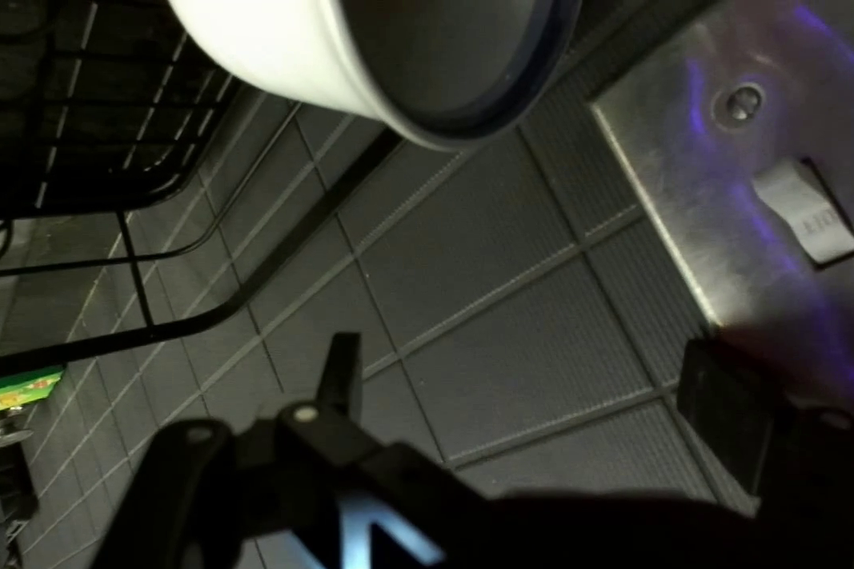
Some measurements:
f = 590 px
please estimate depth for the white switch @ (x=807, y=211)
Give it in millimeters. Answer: 130 mm
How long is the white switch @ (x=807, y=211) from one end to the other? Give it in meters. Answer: 0.025 m
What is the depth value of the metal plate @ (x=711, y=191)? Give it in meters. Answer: 0.147 m
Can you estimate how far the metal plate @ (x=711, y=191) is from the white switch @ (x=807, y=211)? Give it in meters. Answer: 0.023 m
